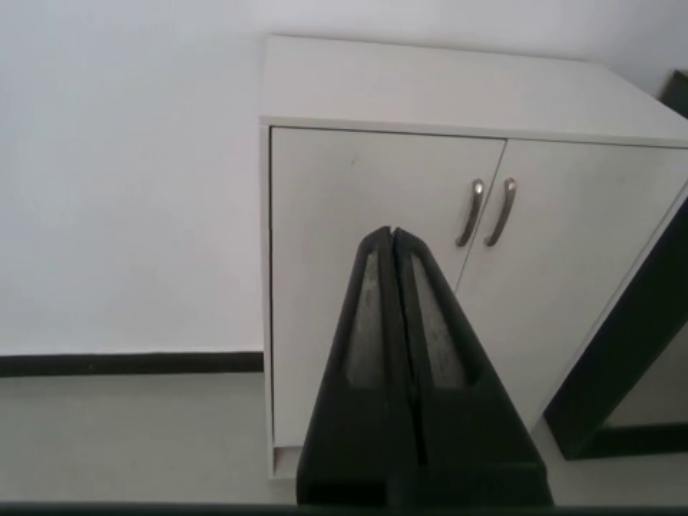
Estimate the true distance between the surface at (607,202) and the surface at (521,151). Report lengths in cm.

Roughly 15.8 cm in a straight line.

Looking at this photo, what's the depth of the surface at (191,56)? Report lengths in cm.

Estimated at 70.4 cm.

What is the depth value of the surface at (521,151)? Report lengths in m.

Around 0.518 m.

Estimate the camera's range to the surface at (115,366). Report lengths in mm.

1096 mm from the camera.

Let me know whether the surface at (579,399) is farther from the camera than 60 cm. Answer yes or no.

yes

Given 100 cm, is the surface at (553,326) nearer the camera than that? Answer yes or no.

yes

